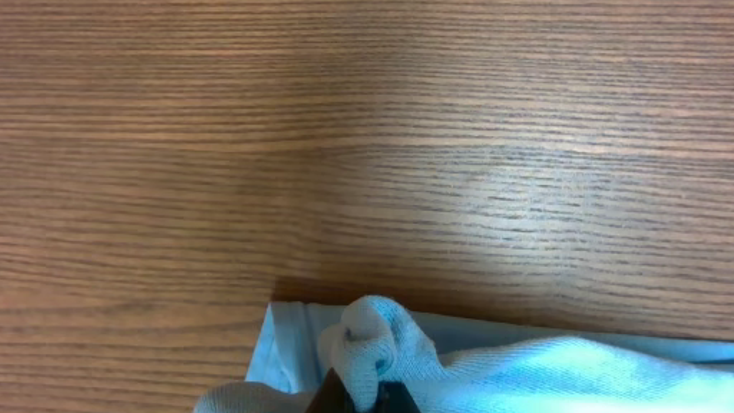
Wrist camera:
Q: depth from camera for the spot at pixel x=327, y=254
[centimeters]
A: 22.6 cm.
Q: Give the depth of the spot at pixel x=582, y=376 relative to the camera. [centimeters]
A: 18.8 cm.
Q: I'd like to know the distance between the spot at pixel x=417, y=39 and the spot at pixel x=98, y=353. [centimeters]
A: 22.6 cm.
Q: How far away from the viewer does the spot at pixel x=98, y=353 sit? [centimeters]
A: 24.0 cm.
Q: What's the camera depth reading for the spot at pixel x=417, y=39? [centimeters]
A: 21.7 cm.
